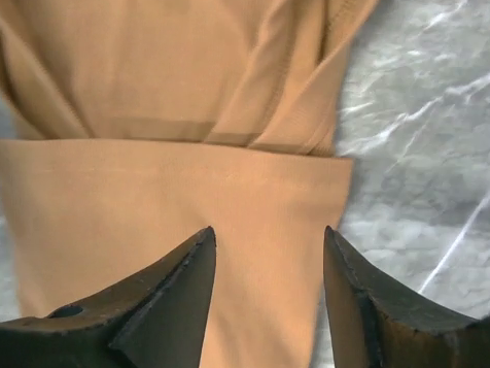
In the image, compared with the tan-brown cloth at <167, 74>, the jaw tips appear lower.
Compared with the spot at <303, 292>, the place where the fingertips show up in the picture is higher.
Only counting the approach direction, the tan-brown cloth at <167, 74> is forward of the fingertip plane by 4.1in.
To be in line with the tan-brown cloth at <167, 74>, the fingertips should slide 2.3in left.
